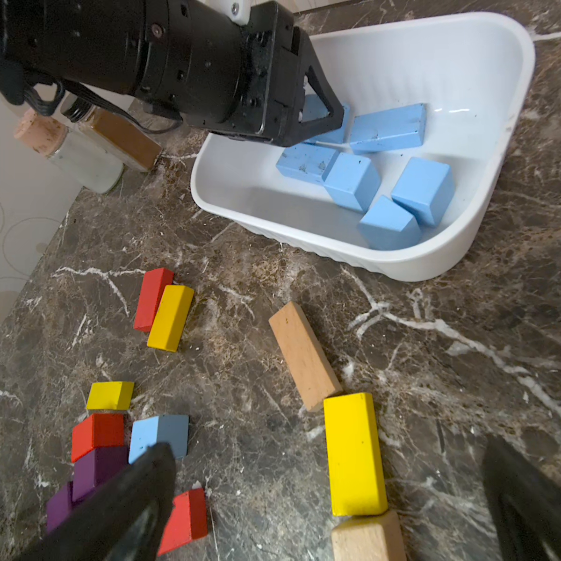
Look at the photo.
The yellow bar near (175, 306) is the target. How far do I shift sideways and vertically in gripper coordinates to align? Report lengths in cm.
left 15 centimeters; down 7 centimeters

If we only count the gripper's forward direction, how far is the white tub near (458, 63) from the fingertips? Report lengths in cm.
around 20 centimeters

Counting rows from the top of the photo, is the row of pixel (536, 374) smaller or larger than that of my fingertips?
smaller

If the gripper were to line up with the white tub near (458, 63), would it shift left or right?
right

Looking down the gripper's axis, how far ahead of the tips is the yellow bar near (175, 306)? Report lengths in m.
around 0.20 meters

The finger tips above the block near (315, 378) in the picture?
no

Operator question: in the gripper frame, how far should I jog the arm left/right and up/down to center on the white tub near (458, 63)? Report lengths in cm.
right 9 centimeters; up 12 centimeters

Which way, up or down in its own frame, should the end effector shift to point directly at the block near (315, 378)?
down

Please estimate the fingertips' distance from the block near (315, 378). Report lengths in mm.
around 122 millimeters

